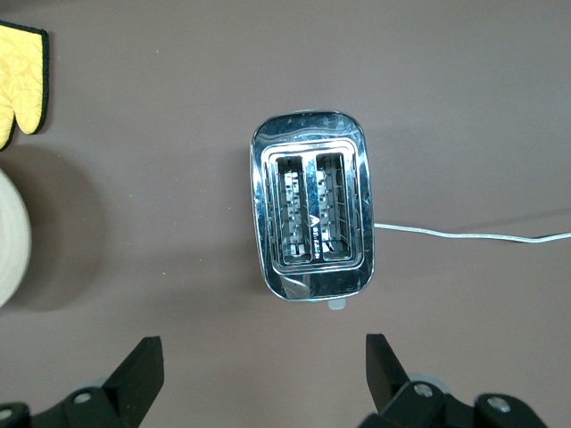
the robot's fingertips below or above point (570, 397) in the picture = above
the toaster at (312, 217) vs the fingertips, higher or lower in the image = higher
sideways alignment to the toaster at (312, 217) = 4.6 cm right
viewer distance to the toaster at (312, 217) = 45.1 cm
